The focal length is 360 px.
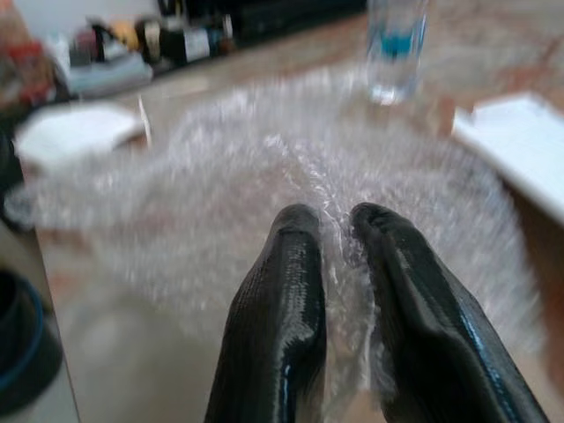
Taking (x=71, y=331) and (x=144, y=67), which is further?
(x=144, y=67)

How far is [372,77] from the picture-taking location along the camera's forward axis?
338mm

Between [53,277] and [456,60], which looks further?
[456,60]

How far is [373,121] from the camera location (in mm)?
324

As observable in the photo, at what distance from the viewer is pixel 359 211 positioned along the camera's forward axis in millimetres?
92

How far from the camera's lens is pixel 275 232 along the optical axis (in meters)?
0.078

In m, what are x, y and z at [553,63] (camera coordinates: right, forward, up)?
(0.289, 0.376, 0.151)

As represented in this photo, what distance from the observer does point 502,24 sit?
496mm

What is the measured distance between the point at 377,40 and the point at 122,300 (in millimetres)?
286

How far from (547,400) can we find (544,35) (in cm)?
48.6

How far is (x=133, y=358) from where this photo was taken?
165 mm

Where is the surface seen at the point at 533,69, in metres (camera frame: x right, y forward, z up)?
(0.263, 0.369, 0.142)

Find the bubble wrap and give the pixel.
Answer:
[264, 158]

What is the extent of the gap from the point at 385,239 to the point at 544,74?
1.308ft

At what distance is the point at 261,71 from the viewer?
449 millimetres

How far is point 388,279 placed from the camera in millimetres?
66

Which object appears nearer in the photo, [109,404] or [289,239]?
[289,239]

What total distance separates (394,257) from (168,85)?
0.444m
